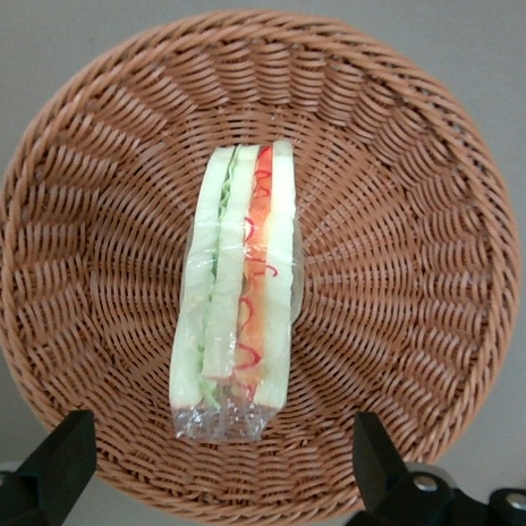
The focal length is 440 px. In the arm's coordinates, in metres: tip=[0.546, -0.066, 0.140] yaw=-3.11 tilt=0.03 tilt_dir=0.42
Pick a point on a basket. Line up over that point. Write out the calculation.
Basket: at (65, 285)
Spot straight below the gripper: (230, 404)
Error right in the picture ≈ -0.112 m
Error up in the picture ≈ 0.029 m
Picture right, in the arm's axes = (cos(yaw), sin(yaw)) = (cos(-3.11), sin(-3.11)) = (-1.000, -0.032)
Picture up, in the arm's axes = (-sin(yaw), cos(yaw)) = (0.032, -1.000)
Move = error right · picture right + error up · picture up = -0.112 · (-1.000, -0.032) + 0.029 · (0.032, -1.000) = (0.113, -0.025) m
New position = tip + move = (0.546, -0.066) + (0.113, -0.025) = (0.659, -0.091) m
Distance to move = √(0.113² + (-0.025)²) = 0.116 m
Lined up already (within 0.02 m)? 0.116 ≥ 0.02, so no
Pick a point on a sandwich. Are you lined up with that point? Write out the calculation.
Sandwich: at (237, 289)
Spot straight below the gripper: (230, 404)
Error right in the picture ≈ 0.002 m
Error up in the picture ≈ 0.042 m
Picture right, in the arm's axes = (cos(yaw), sin(yaw)) = (cos(-3.11), sin(-3.11)) = (-1.000, -0.032)
Picture up, in the arm's axes = (-sin(yaw), cos(yaw)) = (0.032, -1.000)
Move = error right · picture right + error up · picture up = 0.002 · (-1.000, -0.032) + 0.042 · (0.032, -1.000) = (-0.001, -0.042) m
New position = tip + move = (0.546, -0.066) + (-0.001, -0.042) = (0.545, -0.108) m
Distance to move = √((-0.001)² + (-0.042)²) = 0.042 m
Lined up (within 0.02 m)? 0.042 ≥ 0.02, so no
